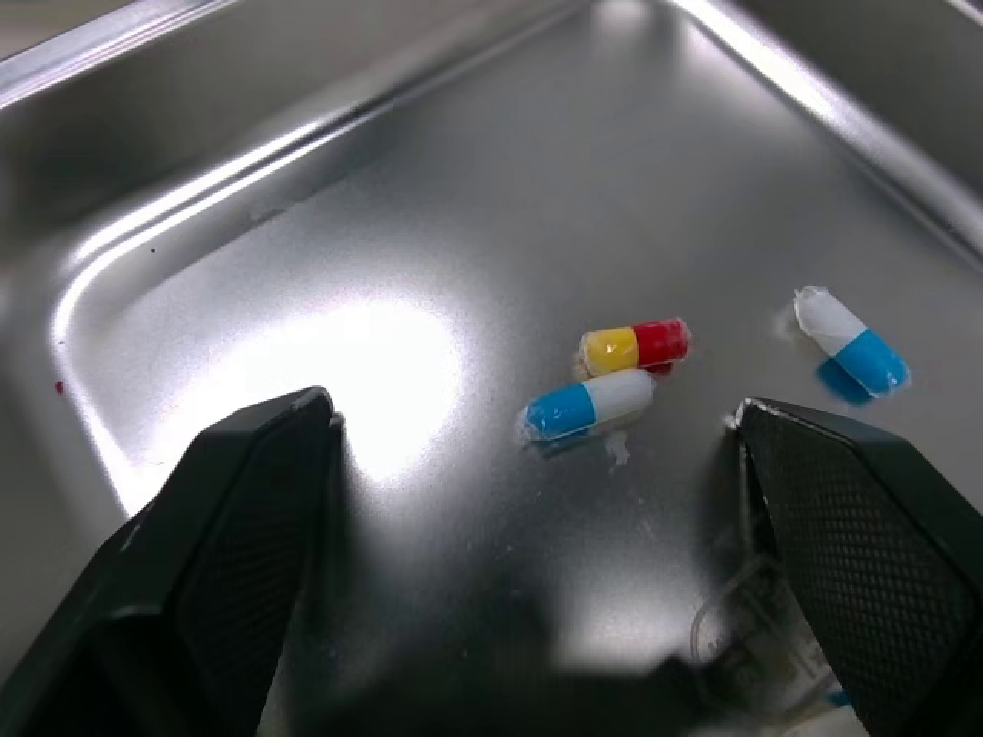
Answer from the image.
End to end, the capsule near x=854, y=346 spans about 0.9 inches.
